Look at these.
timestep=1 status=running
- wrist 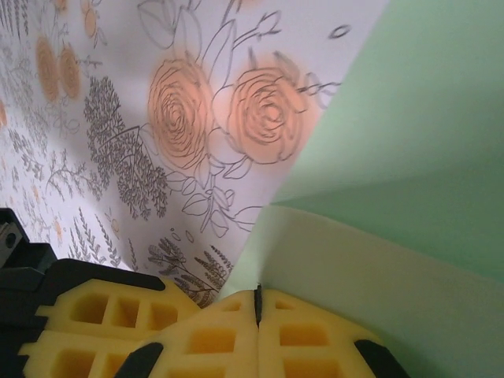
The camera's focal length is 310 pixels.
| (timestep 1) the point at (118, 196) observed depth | 16 cm |
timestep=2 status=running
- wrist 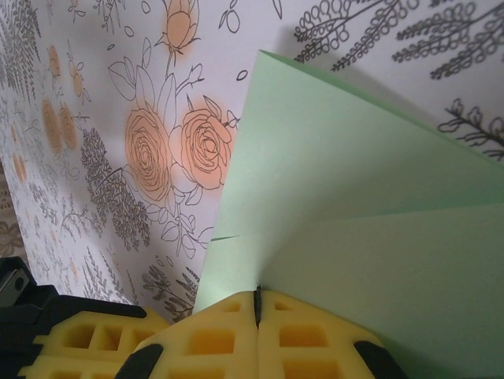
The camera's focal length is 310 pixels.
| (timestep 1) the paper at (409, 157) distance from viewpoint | 6 cm |
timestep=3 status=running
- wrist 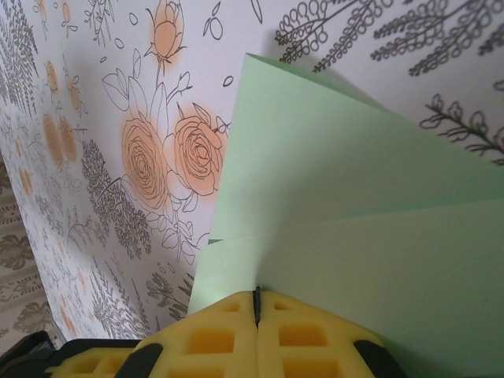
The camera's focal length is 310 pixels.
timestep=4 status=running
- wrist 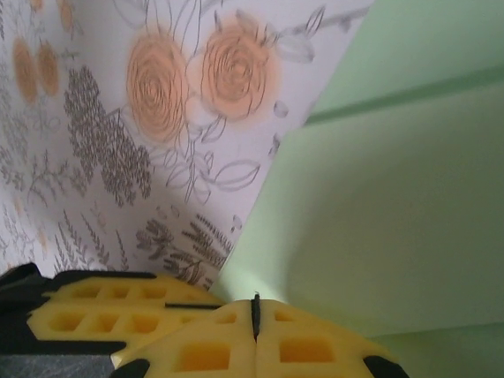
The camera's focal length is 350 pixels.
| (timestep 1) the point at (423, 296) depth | 6 cm |
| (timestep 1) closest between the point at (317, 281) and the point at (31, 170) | the point at (317, 281) |
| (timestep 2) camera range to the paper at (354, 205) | 7 cm |
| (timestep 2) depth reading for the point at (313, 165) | 7 cm |
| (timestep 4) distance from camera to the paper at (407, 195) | 7 cm |
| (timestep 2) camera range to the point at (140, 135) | 13 cm |
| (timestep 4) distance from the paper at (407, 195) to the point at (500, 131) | 2 cm |
